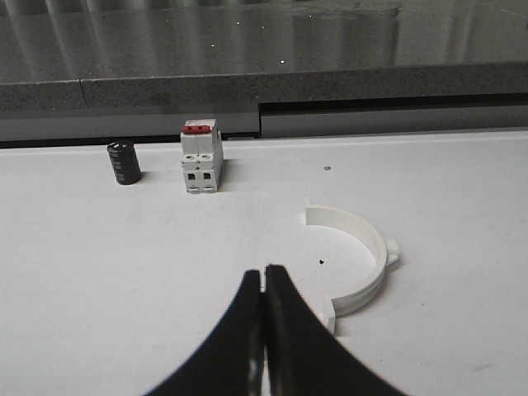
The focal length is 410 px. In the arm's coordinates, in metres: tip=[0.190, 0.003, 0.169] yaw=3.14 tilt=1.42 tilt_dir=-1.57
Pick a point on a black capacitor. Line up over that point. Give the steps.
Black capacitor: pixel (121, 152)
Spot straight below the gripper: below the image
Offset right in the image ≈ -0.169 m
Offset up in the image ≈ 0.341 m
Image right, in the arm's axes = (cos(yaw), sin(yaw)) = (cos(3.14), sin(3.14)) = (-1.000, 0.002)
Image up, in the arm's axes = (-sin(yaw), cos(yaw)) = (-0.002, -1.000)
Move = offset right · image right + offset up · image up = -0.169 · (-1.000, 0.002) + 0.341 · (-0.002, -1.000) = (0.168, -0.341) m
New position = tip + move = (0.190, 0.003) + (0.168, -0.341) = (0.358, -0.338) m
Distance to move = √(0.168² + (-0.341)²) = 0.380 m
Lined up already (within 0.02 m)? 0.380 ≥ 0.02, so no
